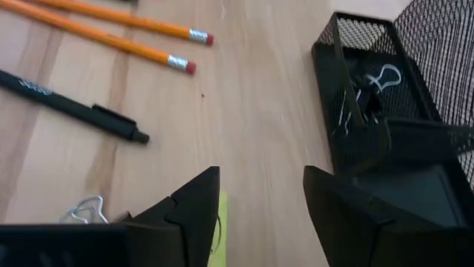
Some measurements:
Operator: If this image were spun half a turn, would the gripper appear left of the pencil at column 40, row 14?
Options: yes | no
Robot: yes
Operator: For 'the gripper does not have the pencil at column 40, row 14 on its ___ side' to be accurate in the camera view, which word goes in the blank, right or left?
Options: left | right
Robot: right
